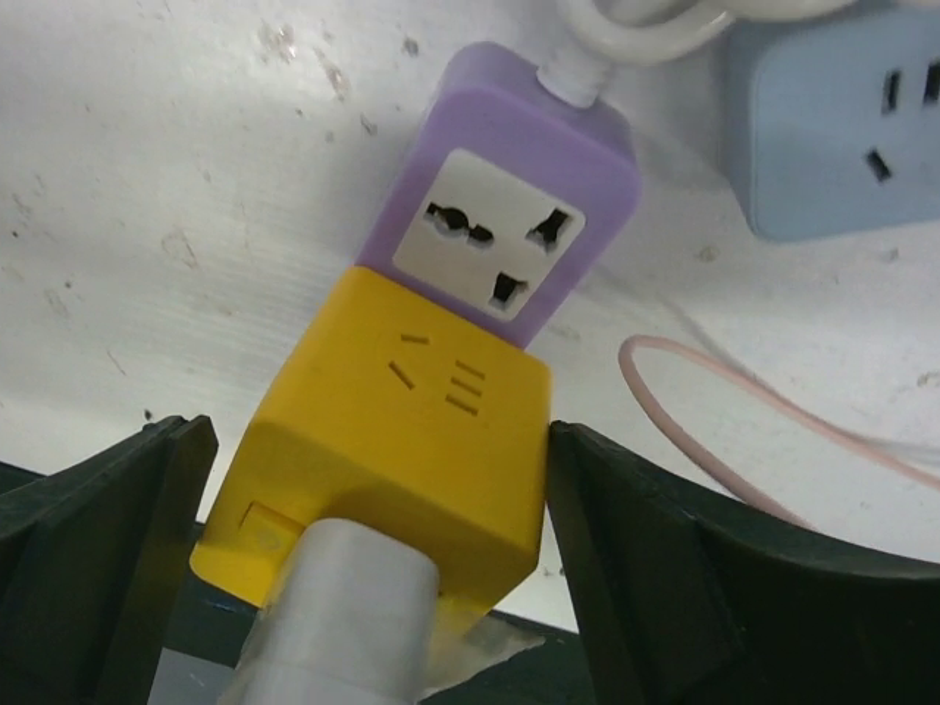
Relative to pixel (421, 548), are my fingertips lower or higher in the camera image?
The fingertips are higher in the camera image.

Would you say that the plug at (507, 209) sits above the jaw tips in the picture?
Yes.

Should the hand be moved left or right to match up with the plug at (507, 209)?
Pretty sure it's right.

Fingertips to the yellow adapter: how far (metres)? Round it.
0.03 m from the fingertips.

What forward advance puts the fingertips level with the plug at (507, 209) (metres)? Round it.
Something like 0.03 m.

